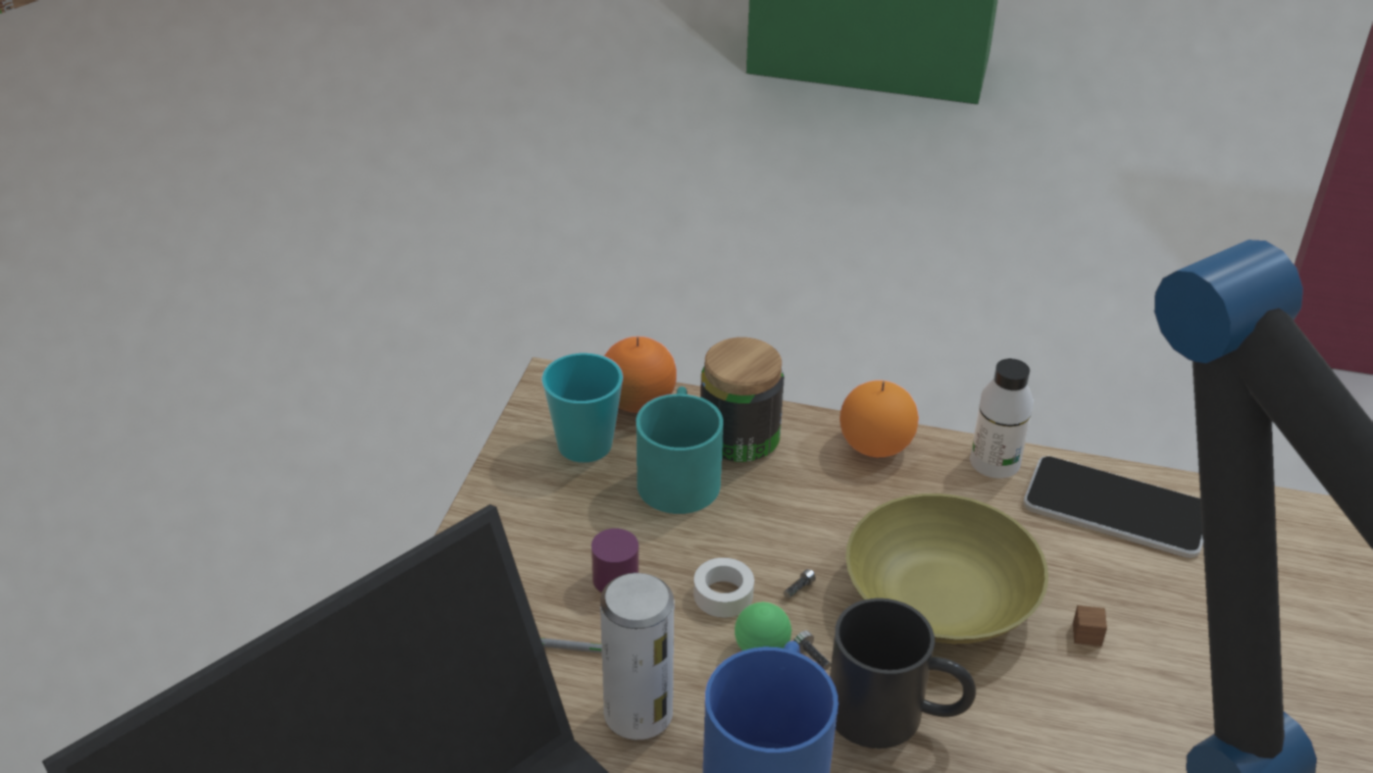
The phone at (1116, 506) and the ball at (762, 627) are 15 in apart.
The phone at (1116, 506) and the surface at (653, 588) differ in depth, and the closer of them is the surface at (653, 588).
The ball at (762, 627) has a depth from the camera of 46 in.
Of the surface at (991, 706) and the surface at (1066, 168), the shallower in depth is the surface at (991, 706).
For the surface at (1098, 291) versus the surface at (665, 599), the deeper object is the surface at (1098, 291).
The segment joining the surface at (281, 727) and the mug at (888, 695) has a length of 17 in.
